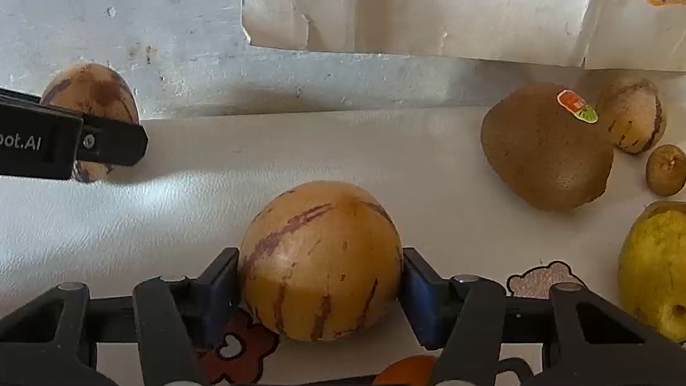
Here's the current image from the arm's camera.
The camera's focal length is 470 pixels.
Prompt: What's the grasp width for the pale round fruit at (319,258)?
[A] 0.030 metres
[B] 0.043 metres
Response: [B] 0.043 metres

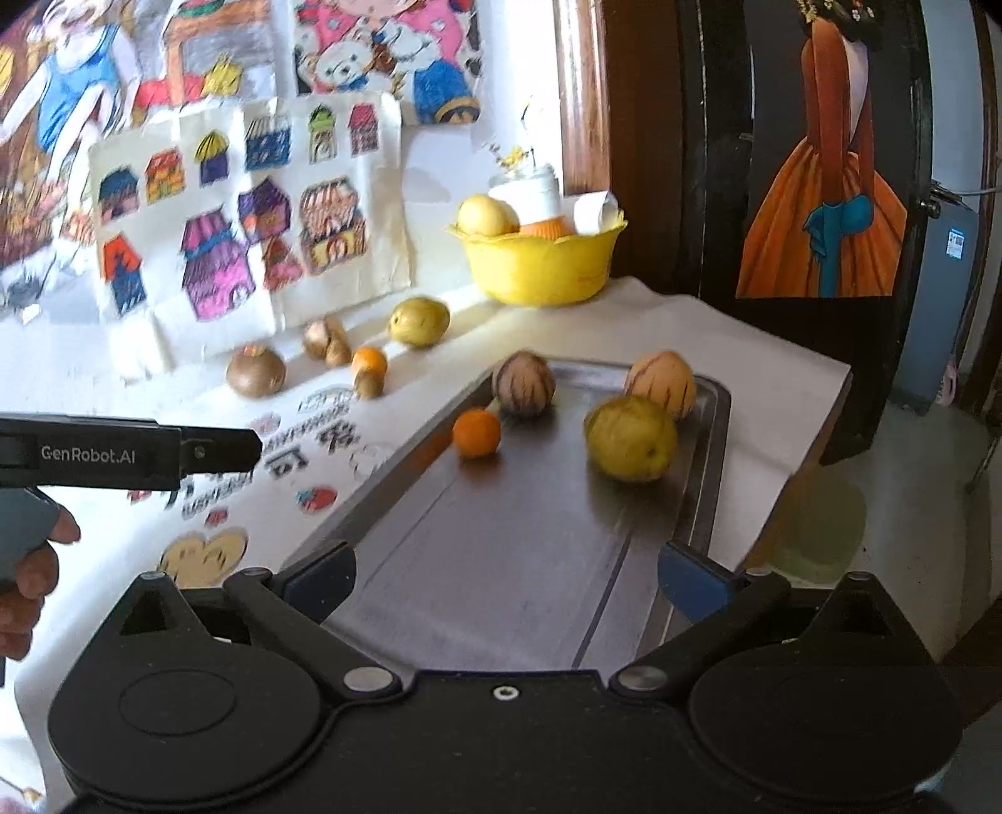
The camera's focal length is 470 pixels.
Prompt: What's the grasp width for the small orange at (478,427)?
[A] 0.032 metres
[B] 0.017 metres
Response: [A] 0.032 metres

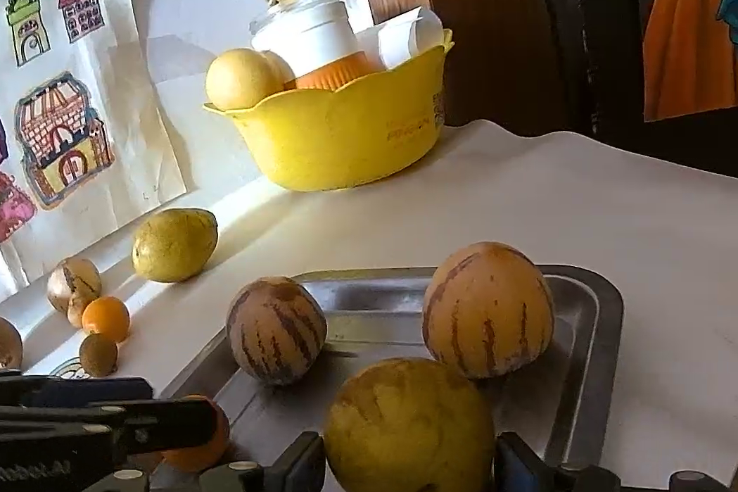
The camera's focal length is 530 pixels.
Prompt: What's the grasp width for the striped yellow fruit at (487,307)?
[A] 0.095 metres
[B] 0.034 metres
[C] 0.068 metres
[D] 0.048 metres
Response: [D] 0.048 metres

